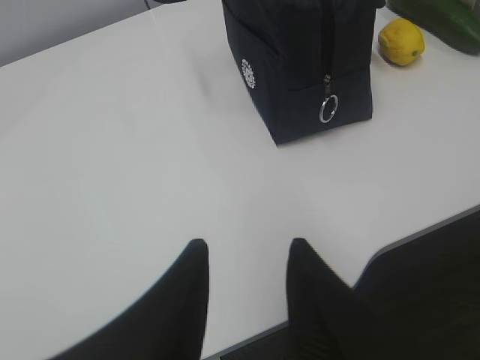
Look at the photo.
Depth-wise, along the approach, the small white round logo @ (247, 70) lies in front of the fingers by 249mm.
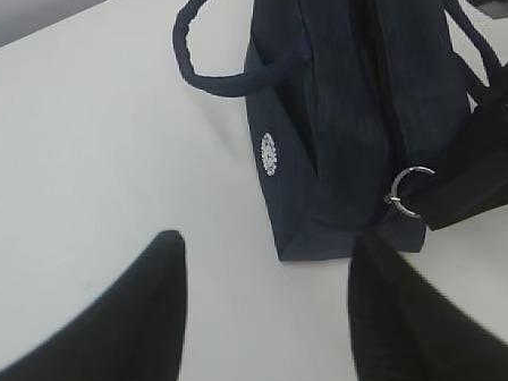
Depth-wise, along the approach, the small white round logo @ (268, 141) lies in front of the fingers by 308mm.
